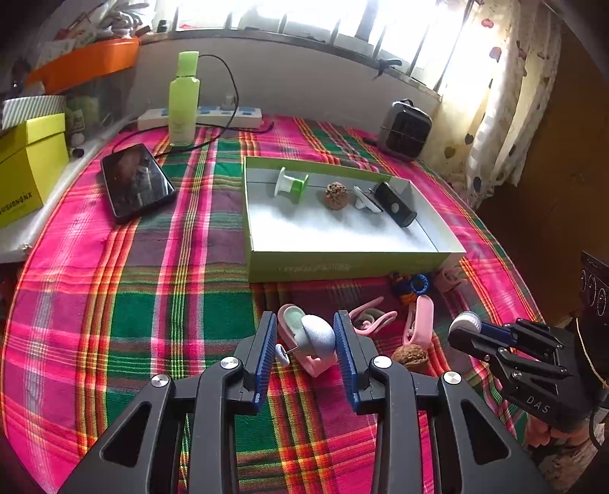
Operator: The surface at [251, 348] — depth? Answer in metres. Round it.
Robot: 0.09
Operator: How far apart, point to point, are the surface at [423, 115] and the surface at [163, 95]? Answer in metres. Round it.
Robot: 0.63
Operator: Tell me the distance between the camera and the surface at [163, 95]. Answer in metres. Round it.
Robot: 0.41
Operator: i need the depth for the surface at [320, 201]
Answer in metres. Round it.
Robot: 0.27
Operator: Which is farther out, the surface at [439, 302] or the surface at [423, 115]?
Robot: surface at [423, 115]
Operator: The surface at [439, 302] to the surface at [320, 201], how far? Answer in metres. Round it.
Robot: 0.18
